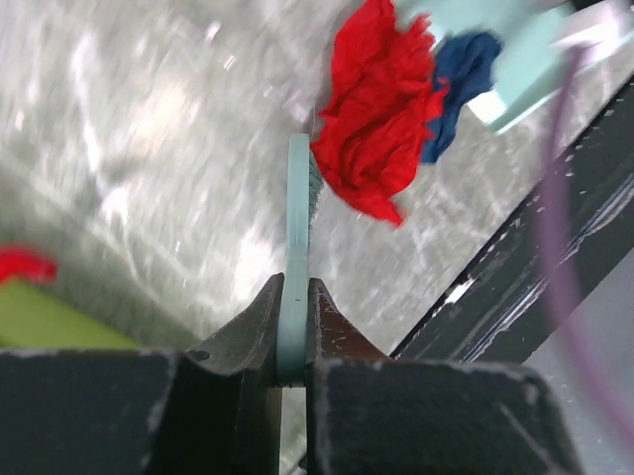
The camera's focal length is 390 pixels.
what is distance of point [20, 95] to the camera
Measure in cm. Estimated at 23 cm.
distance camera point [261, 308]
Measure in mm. 105 mm from the camera.
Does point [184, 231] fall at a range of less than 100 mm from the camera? No.
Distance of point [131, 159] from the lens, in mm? Somewhere near 249 mm.
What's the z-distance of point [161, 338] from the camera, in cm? Approximately 30 cm.
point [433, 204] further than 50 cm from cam No.
